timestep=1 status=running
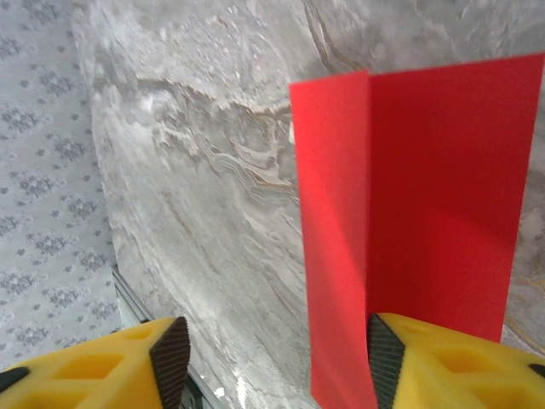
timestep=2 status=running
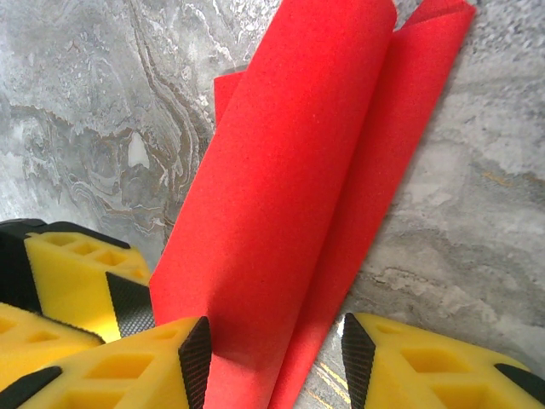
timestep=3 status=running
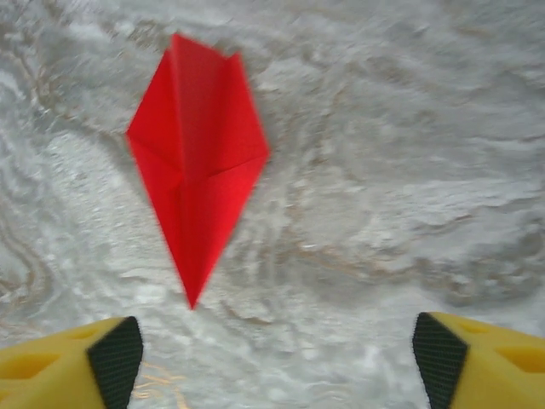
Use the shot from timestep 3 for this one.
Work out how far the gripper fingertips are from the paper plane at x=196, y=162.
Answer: 17.2 centimetres.
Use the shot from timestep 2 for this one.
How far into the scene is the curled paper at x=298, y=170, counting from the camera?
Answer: 7.9 centimetres.
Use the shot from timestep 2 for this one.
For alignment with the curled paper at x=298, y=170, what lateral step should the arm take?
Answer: Right 0.5 centimetres.
